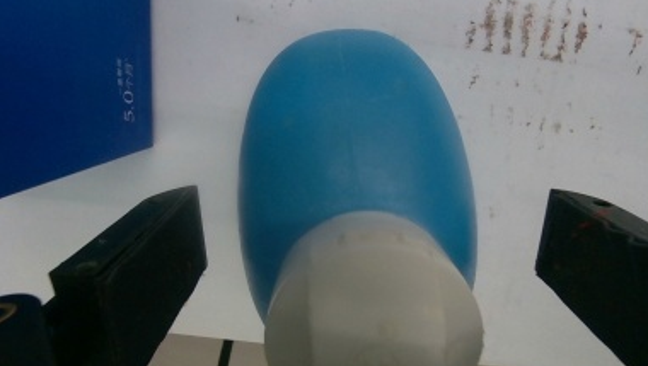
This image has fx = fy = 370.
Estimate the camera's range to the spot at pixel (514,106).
22.9 centimetres.
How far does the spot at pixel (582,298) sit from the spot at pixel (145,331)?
9.0 centimetres.
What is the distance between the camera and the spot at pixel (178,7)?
21.7 centimetres.
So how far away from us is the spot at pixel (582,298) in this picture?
7.9 centimetres.
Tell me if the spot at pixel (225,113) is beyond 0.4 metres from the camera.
No.
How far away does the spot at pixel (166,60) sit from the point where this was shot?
22.5 centimetres.
